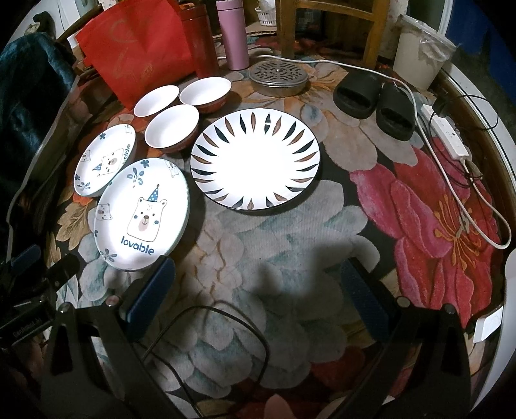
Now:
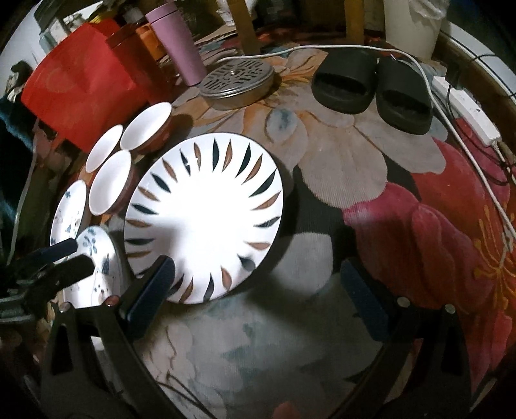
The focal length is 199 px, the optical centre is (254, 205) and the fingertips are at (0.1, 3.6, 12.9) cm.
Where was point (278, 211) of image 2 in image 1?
[315, 163]
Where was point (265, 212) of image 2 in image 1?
[304, 163]
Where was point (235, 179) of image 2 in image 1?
[281, 141]
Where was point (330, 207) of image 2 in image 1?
[341, 169]
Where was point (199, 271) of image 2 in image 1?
[255, 196]
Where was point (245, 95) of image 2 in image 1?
[286, 89]
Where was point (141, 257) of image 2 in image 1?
[205, 183]
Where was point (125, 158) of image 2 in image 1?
[191, 110]
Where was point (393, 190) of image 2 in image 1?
[380, 168]
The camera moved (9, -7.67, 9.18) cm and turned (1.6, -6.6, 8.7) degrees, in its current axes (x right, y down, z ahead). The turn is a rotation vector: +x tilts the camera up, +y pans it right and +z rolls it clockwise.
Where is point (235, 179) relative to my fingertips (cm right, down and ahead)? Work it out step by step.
In image 1: (281, 141)
Lens distortion: small
With the camera's turn undone = (281, 141) rotated by (-1.6, 6.6, -8.7) degrees = (295, 141)
Parallax in x = 295 − 235 = 60 px
Pixels from centre = 295 − 254 = 41 px
Depth = (focal length × move right − pixels from centre × move ahead) ÷ parallax = (199 × 9 − 41 × 9.18) ÷ 60 = (1791 − 376.38) ÷ 60 = 1414.62 ÷ 60 = 23.6 cm
Right of the camera = (x − centre x) × depth ÷ focal length = (235 − 254) × 23.6 ÷ 199 = -2.3 cm
Down from the camera = (y − centre y) × depth ÷ focal length = (179 − 205) × 23.6 ÷ 199 = -3.1 cm
From the fingertips = (right, down, depth) − fingertips = (-2.3, -3.1, 23.6) − (0.1, 3.6, 12.9) = (-2.4, -6.7, 10.7) cm
Between the fingers? no
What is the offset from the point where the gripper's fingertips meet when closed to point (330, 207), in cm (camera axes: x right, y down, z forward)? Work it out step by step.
In image 1: (341, 169)
Lens distortion: too large to triangulate
Depth ≈ 19.4 cm
Right of the camera ≈ 7.8 cm
Down from the camera ≈ 0.2 cm
From the fingertips = (right, down, depth) − fingertips = (7.8, 0.2, 19.4) − (0.1, 3.6, 12.9) = (7.7, -3.4, 6.5) cm
Between the fingers? no
